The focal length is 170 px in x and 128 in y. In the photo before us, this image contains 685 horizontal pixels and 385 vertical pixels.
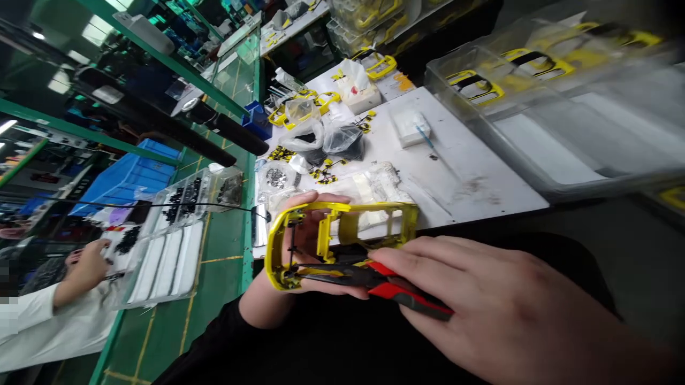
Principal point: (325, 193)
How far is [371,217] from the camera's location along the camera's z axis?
1.137 ft

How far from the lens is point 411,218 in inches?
11.04

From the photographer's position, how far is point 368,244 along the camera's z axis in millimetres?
247

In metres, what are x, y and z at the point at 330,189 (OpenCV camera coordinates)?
(0.013, -0.015, 0.426)

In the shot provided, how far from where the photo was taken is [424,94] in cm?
43.6

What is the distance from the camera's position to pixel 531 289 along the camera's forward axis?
0.09 m

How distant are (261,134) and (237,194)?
32.4cm

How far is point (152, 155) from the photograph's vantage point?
3.184ft

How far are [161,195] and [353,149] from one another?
1228 millimetres

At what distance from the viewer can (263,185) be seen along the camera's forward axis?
0.53 metres

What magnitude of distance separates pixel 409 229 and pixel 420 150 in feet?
0.79

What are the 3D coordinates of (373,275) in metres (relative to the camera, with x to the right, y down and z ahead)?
(0.041, 0.093, 0.144)

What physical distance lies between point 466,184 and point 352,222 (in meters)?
0.25

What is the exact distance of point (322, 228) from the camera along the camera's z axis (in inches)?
6.90

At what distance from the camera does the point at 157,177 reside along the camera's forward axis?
3.193 ft

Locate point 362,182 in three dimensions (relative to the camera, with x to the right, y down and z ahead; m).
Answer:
(0.086, -0.037, 0.393)

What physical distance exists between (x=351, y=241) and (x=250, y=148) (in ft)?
1.94

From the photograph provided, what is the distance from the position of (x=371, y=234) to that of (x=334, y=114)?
53.8cm
